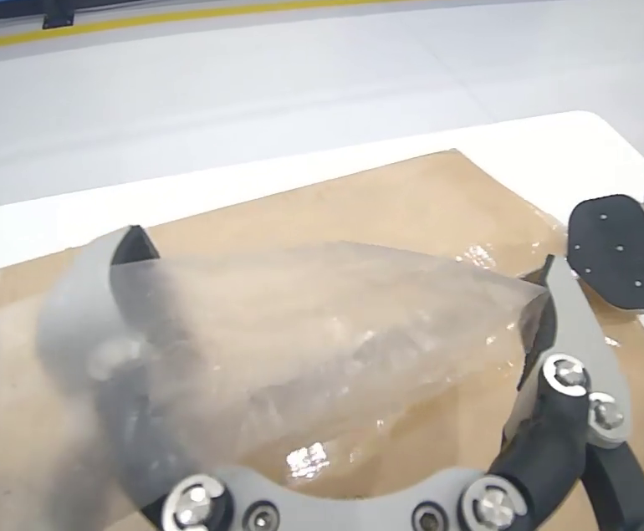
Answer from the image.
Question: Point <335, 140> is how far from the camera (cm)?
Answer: roughly 143.8 centimeters

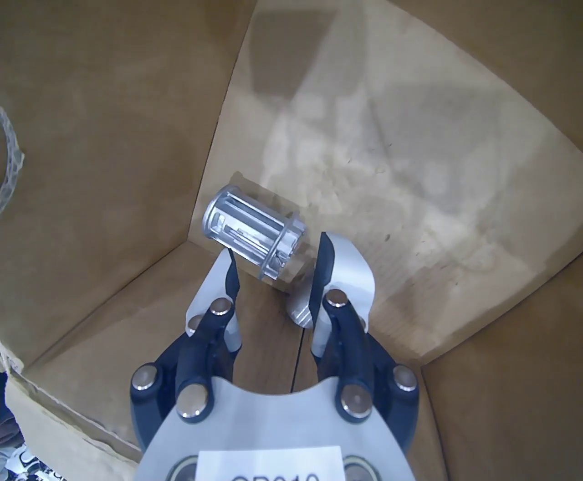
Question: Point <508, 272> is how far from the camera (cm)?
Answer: roughly 16.6 centimeters

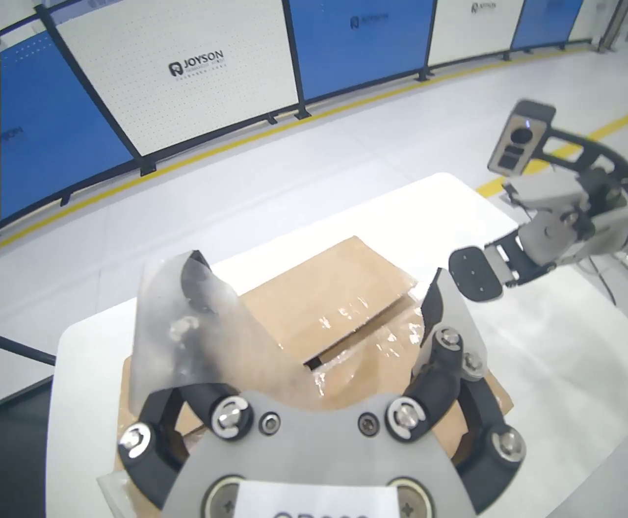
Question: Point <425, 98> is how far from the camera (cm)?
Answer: roughly 221.3 centimeters

